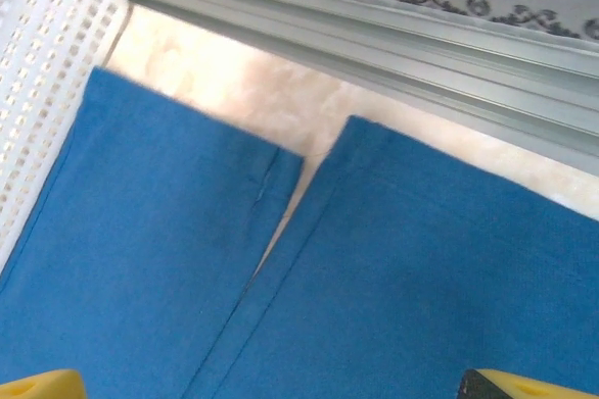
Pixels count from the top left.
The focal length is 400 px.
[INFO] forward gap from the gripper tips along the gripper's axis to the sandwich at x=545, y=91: can't see any sandwich
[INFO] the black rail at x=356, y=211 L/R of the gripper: not in this picture
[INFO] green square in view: no
